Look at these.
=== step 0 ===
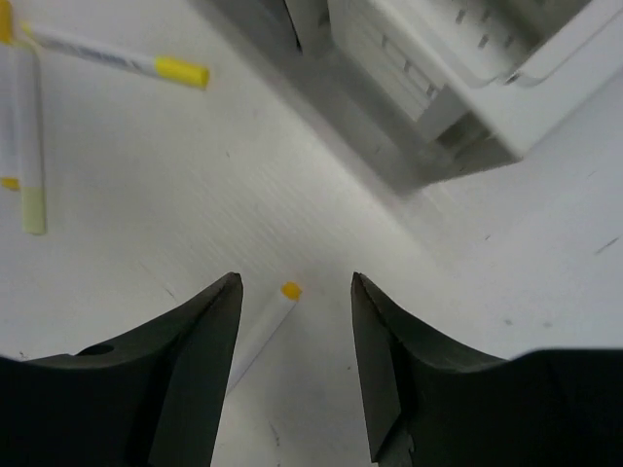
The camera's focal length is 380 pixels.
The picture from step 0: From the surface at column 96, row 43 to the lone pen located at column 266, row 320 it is 8.2 in.
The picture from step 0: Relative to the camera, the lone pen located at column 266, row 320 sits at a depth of 9.5 in.
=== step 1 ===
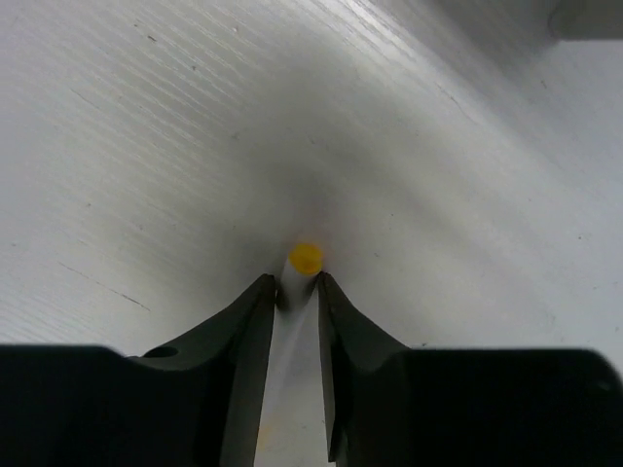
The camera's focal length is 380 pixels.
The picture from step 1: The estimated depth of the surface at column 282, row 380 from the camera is 6.8 in.
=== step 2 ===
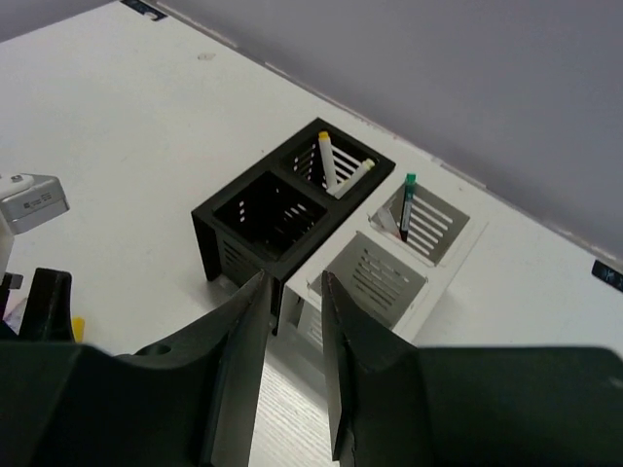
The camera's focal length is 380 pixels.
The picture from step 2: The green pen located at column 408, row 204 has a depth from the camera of 15.4 in.
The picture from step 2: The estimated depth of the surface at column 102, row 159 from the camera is 20.9 in.
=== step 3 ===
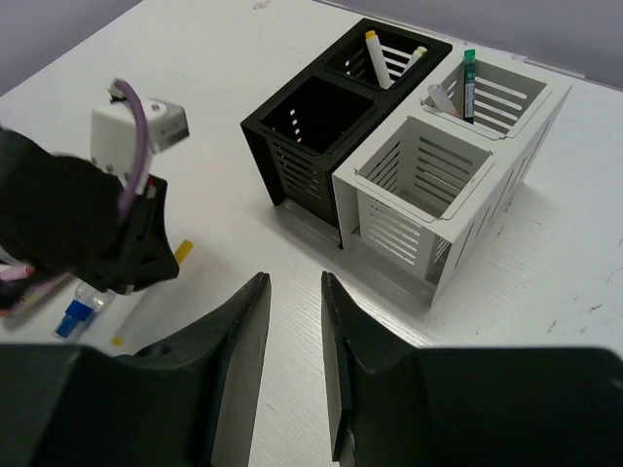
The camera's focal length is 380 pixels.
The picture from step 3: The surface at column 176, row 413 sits 2.1 in from the camera.
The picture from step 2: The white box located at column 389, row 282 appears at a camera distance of 14.5 in.
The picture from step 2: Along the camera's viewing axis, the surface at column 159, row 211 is 19.4 in out.
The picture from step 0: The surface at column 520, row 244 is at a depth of 8.7 in.
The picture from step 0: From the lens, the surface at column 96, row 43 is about 9.5 in away.
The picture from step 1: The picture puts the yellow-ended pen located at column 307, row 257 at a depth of 5.5 in.
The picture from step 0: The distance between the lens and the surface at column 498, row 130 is 3.8 in.
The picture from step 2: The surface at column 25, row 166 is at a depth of 20.0 in.
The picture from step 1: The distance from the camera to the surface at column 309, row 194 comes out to 5.2 in.
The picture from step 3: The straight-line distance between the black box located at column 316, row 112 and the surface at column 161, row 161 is 9.9 in.
